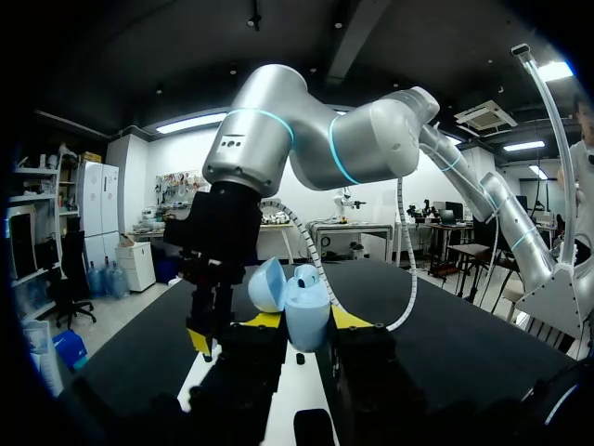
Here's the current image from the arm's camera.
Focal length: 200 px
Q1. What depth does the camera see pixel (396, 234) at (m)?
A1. 3.00m.

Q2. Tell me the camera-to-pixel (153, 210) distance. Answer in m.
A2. 2.60m.

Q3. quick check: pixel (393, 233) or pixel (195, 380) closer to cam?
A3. Pixel (195, 380).

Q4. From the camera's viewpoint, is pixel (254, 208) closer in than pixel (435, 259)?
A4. Yes.

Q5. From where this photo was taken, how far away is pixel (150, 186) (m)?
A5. 2.66m.

